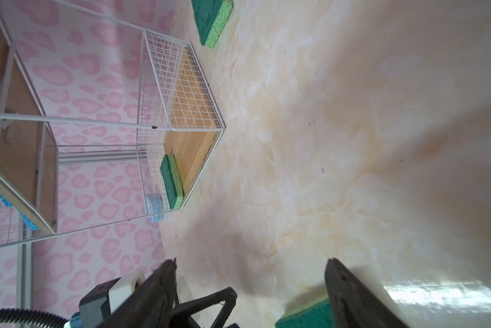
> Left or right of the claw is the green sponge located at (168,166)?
Left.
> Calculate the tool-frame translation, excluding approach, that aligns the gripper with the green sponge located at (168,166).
Left by 20.2 centimetres; down by 11.7 centimetres.
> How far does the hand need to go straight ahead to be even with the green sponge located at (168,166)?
Approx. 33.7 centimetres.
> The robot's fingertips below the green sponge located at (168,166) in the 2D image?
Yes.
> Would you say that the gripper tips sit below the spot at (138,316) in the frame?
No.
